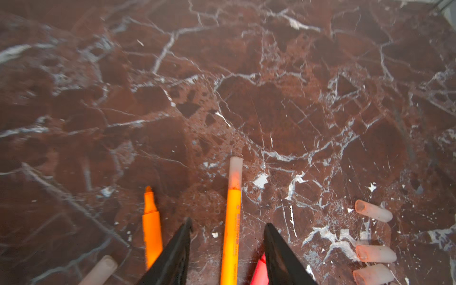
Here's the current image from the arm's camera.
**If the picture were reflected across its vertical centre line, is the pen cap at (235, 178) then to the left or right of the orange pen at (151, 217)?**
Left.

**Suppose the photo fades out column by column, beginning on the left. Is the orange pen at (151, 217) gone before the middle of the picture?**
Yes.

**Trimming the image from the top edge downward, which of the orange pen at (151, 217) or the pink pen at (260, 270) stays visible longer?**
The pink pen.

